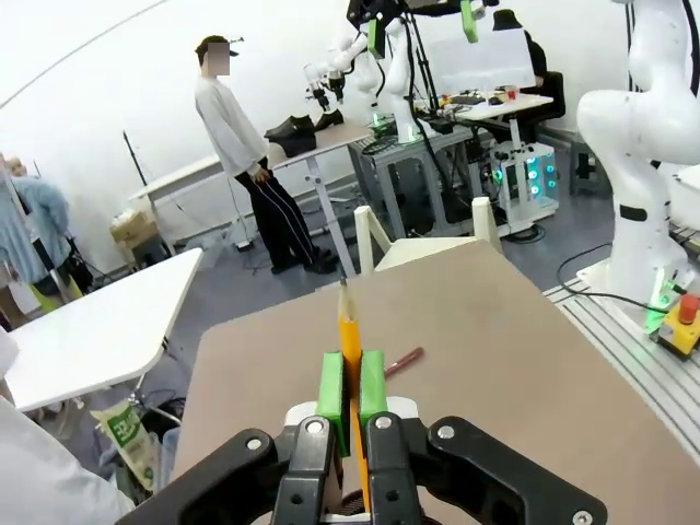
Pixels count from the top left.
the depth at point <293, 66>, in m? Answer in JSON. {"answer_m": 3.54}
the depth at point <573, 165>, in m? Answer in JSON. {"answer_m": 2.65}
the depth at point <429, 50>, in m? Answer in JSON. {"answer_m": 2.27}
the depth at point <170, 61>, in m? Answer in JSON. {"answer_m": 3.26}
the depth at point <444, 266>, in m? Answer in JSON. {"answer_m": 0.73}
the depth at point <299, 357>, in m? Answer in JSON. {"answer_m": 0.62}
